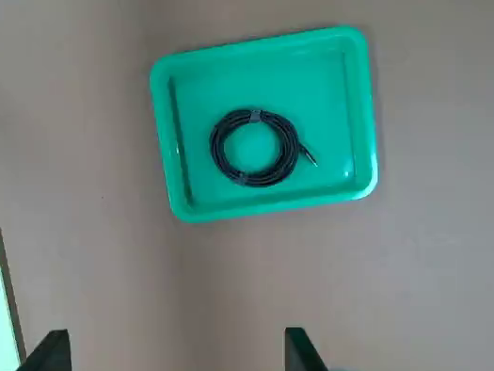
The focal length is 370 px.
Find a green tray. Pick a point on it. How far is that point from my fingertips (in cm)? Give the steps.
Where the fingertips would meet: at (180, 329), depth: about 15.6 cm
Green tray: at (167, 143), depth: about 58.3 cm
Ahead = object depth - fingertip depth = 58.3 - 15.6 = 42.7 cm
Right of the fingertips: about -4.4 cm
Down from the fingertips: about -14.8 cm
Distance = sqrt(ahead^2 + right^2 + down^2) = sqrt(42.7^2 + (-4.4)^2 + (-14.8)^2) = 45.4 cm
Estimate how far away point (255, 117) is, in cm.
57.6
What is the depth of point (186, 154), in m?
0.608
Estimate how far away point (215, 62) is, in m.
0.570
